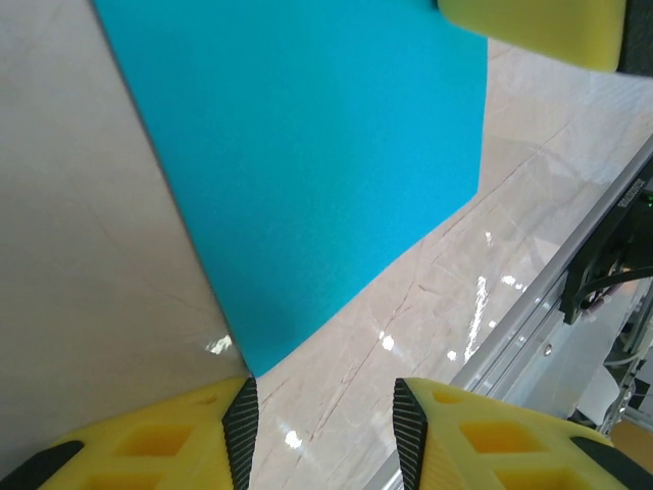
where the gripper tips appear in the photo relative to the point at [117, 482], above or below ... above
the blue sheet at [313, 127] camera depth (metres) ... 0.08
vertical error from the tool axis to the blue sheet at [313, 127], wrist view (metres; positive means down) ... -0.06
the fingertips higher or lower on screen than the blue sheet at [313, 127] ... lower
